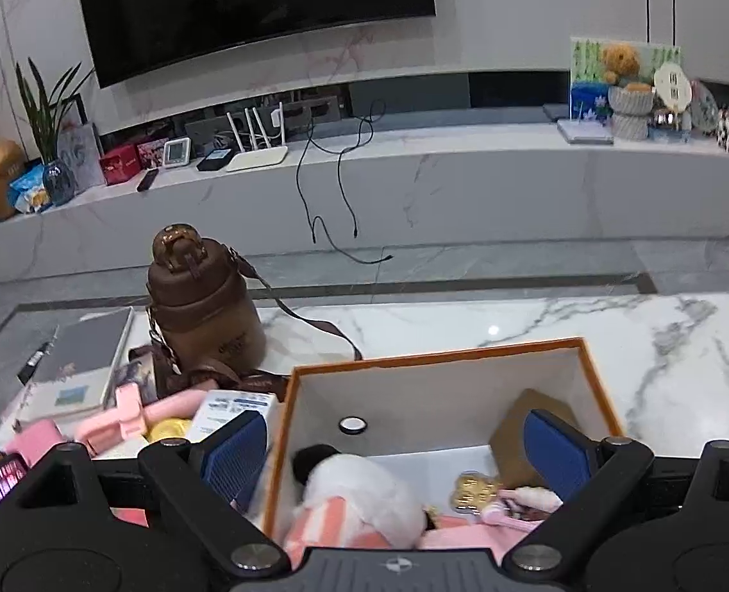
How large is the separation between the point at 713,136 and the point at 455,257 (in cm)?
101.0

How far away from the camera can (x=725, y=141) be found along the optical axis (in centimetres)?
115.9

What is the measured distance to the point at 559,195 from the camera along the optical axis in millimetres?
1321

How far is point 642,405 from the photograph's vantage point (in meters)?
0.394

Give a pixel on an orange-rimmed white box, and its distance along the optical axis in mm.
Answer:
(440, 360), 335 mm

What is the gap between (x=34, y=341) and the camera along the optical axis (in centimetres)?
144.3

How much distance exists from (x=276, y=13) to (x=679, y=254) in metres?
1.445

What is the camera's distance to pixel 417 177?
136.4 cm

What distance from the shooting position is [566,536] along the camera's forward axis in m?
0.061

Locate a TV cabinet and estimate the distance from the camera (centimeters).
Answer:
(395, 182), 138.4 centimeters

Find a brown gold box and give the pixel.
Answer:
[514, 427]

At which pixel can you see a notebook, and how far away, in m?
[78, 363], 0.568 m

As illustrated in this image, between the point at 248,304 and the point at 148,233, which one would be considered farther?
the point at 148,233

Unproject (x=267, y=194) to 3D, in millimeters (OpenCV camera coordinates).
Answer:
(-308, -318, 1464)

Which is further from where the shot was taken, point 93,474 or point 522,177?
point 522,177

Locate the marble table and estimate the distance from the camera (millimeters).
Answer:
[716, 363], 409 millimeters

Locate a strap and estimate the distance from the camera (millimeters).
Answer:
(334,331), 489 millimeters

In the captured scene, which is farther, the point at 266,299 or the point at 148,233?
the point at 148,233

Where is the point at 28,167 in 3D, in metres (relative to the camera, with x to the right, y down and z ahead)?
(-1.574, -0.596, 1.767)

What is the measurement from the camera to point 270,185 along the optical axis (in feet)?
4.737

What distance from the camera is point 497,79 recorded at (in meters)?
1.420

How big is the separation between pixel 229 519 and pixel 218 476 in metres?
0.037

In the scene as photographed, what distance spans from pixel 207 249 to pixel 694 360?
527 mm
